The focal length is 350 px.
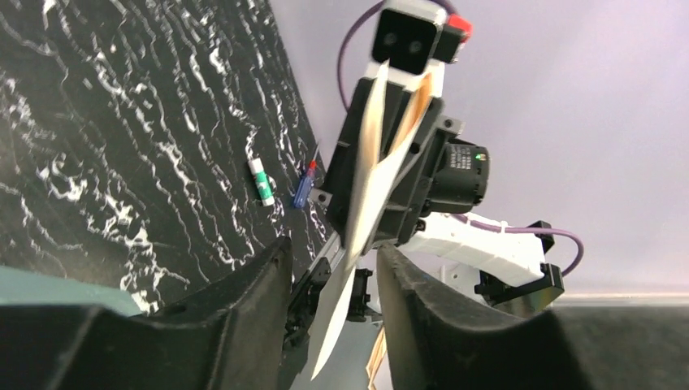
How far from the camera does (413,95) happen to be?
0.754ft

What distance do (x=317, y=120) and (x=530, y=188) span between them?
1.618 feet

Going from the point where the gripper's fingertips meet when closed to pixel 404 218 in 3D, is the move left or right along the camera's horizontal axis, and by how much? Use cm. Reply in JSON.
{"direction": "right", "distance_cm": 4.7}

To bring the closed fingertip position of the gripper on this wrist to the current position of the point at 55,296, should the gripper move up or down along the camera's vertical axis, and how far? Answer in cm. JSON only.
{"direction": "down", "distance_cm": 7.2}

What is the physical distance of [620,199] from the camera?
0.686 m

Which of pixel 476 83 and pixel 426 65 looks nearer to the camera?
pixel 426 65

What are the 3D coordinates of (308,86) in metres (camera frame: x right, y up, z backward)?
(-0.069, 0.257, -0.806)

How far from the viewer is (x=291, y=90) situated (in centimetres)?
75.2

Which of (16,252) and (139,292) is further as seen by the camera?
(139,292)

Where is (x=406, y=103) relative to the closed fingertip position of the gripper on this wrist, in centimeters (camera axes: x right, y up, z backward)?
(4.7, 8.0, -8.2)

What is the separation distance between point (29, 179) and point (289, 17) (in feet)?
2.005

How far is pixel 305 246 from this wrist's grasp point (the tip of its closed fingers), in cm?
58.1

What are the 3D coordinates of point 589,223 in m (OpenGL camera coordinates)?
(0.526, -0.051, -0.727)

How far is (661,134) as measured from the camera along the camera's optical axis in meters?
0.614

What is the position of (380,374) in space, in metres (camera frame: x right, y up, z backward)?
(0.119, -0.494, -0.977)

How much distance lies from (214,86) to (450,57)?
40.7 centimetres

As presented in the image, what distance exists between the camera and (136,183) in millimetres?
401

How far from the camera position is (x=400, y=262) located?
109 mm

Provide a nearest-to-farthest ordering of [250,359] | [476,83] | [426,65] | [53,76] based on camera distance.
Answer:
[250,359] → [426,65] → [53,76] → [476,83]

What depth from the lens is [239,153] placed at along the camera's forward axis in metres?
0.571

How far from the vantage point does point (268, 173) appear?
0.639 m

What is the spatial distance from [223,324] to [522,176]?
791mm

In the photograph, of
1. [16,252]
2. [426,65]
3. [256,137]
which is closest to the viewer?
[426,65]

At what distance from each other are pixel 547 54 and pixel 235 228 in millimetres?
622

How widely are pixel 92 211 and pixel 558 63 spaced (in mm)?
746

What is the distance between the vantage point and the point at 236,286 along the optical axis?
0.090 m

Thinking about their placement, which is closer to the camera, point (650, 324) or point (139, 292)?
point (650, 324)
